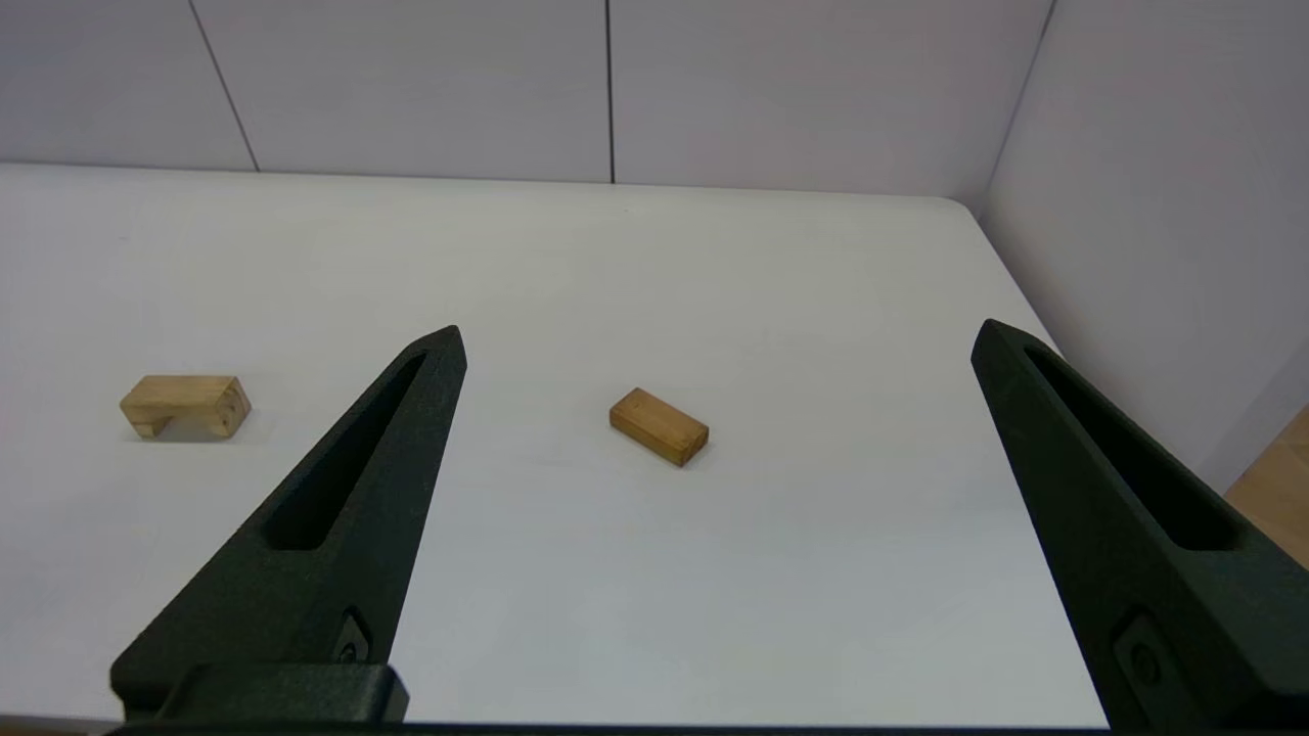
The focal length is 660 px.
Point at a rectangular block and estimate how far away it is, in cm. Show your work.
Location: (647, 420)
Endpoints: (616, 403), (698, 449)
Span in the image = sqrt((698 - 616)^2 + (449 - 403)^2) = 94 px
Physical span: about 6.4 cm
Depth = focal length * physical span / span in the image = 660 * 6.4 / 94 = 44.9 cm
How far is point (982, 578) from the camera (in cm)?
35.6
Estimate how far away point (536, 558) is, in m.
0.36
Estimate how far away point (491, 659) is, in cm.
31.9
